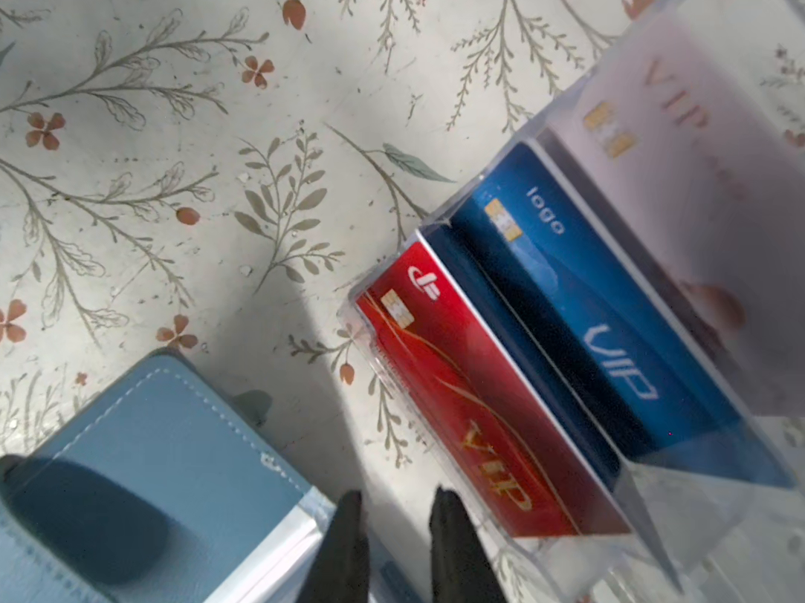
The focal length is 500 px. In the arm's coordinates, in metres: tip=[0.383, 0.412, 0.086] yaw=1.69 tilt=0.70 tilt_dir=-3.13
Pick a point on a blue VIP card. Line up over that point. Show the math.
Blue VIP card: at (659, 404)
Spot straight below the gripper: (377, 449)
Error right in the picture ≈ 0.063 m
Error up in the picture ≈ 0.018 m
Picture right, in the arm's axes = (cos(yaw), sin(yaw)) = (cos(1.69), sin(1.69)) = (-0.119, 0.993)
Picture up, in the arm's axes = (-sin(yaw), cos(yaw)) = (-0.993, -0.119)
Move = error right × picture right + error up × picture up = 0.063 × (-0.119, 0.993) + 0.018 × (-0.993, -0.119) = (-0.025, 0.060) m
New position = tip + move = (0.383, 0.412) + (-0.025, 0.060) = (0.358, 0.472) m
Distance to move = √((-0.025)² + 0.060²) = 0.065 m
Lined up before moving (within 0.02 m)? 0.065 ≥ 0.02, so no
